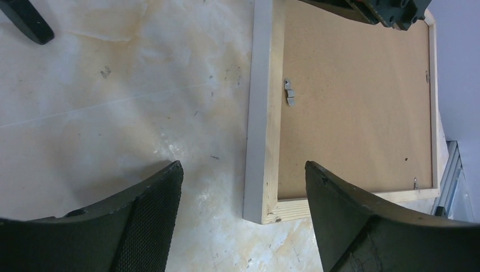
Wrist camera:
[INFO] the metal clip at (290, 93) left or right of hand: right
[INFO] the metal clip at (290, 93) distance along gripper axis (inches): 3
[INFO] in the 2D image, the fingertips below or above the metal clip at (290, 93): below
